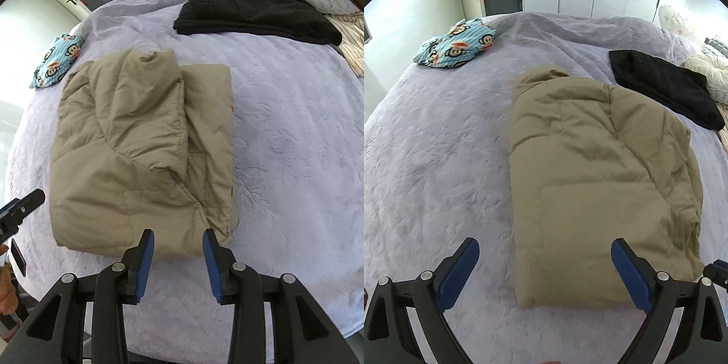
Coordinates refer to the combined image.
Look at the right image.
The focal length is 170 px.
shallower of the folded tan puffer jacket near (593, 179) and the bed near (431, 168) = The folded tan puffer jacket.
range to point (524, 232) = 18.0 cm.
farther-by point (625, 118) vs point (663, 263) = 4.9 cm.
more distant: point (425, 197) or point (480, 295) = Point (425, 197).
the folded tan puffer jacket near (593, 179) to the bed near (431, 168) dist = 31.2 cm.
point (683, 192) camera distance = 18.5 cm.
depth to point (481, 323) = 19.2 cm.
